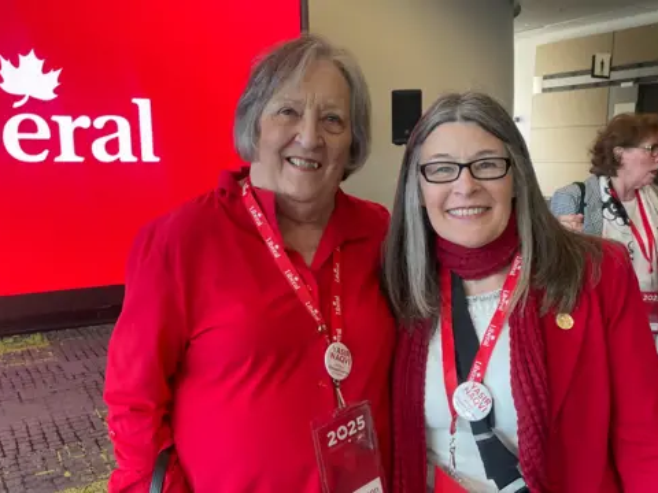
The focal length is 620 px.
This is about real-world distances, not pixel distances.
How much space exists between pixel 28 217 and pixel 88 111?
75cm

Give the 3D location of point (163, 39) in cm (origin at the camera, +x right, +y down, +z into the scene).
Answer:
(-109, -137, 417)

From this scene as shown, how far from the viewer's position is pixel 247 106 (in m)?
1.37

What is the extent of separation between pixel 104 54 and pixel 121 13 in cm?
28

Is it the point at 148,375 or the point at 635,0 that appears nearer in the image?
the point at 148,375

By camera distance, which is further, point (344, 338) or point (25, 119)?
point (25, 119)

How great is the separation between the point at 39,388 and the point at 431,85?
4.57 m

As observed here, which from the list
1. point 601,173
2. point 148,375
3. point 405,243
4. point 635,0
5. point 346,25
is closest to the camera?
point 148,375

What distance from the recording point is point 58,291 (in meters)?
4.17

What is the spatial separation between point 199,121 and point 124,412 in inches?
135

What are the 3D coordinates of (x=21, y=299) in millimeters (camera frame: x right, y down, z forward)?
(-1981, 341, 4114)

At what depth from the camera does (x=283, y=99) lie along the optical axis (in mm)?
1319

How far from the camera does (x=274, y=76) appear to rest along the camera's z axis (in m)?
1.32

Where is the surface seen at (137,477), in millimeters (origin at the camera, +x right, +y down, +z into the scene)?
(-363, 439, 1202)

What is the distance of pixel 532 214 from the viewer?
1.28 m

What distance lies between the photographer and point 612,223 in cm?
259

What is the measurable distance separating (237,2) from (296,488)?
12.6 ft

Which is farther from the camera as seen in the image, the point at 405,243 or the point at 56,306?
the point at 56,306

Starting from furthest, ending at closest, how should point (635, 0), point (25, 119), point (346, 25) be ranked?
1. point (635, 0)
2. point (346, 25)
3. point (25, 119)

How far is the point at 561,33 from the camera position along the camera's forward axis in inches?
448

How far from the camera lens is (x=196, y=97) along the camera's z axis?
435 cm

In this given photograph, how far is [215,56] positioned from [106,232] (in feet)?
4.61

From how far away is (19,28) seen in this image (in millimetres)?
3766
